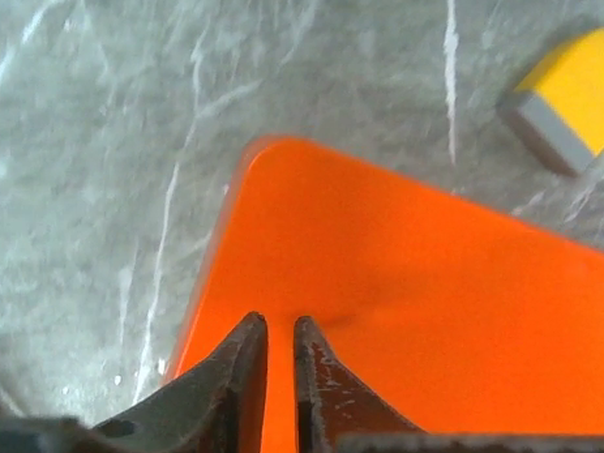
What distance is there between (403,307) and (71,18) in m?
0.168

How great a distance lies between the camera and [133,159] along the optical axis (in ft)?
0.769

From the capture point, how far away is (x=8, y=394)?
241 mm

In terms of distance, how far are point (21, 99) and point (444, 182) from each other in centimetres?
18.0

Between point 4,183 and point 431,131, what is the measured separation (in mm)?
180

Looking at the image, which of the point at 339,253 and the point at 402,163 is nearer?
the point at 339,253

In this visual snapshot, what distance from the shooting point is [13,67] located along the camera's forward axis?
22.3 cm

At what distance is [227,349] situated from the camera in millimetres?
112

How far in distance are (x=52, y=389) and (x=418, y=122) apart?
199mm

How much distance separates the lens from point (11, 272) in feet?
0.767

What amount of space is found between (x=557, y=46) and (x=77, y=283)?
9.08 inches

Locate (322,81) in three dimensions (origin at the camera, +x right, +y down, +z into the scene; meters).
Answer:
(0.009, -0.061, 0.240)

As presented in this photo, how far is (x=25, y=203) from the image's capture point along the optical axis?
23.1cm

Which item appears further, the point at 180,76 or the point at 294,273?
the point at 180,76

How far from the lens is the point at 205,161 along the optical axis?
0.238 m

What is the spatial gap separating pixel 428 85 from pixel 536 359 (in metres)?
0.123

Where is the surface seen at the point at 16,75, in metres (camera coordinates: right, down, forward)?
(-0.112, -0.059, 0.223)

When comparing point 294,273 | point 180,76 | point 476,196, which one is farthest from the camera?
point 476,196

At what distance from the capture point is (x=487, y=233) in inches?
7.20

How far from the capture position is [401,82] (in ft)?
0.805

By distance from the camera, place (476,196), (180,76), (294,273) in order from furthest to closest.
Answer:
1. (476,196)
2. (180,76)
3. (294,273)

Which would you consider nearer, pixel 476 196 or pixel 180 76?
pixel 180 76

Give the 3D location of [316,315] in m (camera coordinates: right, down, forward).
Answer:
(0.005, 0.028, 0.178)
